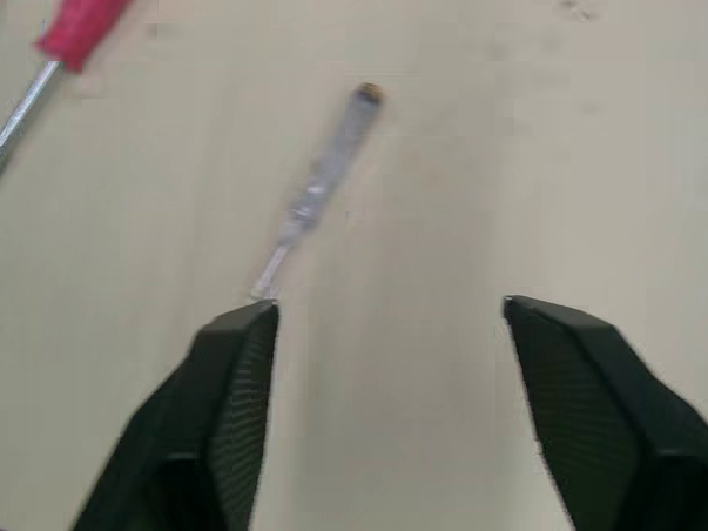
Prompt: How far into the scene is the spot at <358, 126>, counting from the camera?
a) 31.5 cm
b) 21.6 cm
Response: b) 21.6 cm

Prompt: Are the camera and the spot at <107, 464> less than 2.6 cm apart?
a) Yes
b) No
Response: b) No

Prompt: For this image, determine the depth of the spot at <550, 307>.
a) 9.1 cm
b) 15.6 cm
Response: a) 9.1 cm

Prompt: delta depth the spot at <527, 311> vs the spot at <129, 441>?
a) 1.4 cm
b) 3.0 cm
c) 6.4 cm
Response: b) 3.0 cm

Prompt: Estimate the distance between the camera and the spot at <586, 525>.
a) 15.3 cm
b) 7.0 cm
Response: b) 7.0 cm

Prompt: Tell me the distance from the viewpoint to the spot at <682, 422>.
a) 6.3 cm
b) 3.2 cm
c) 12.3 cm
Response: a) 6.3 cm

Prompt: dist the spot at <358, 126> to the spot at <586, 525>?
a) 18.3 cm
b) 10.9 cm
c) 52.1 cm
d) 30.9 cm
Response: a) 18.3 cm

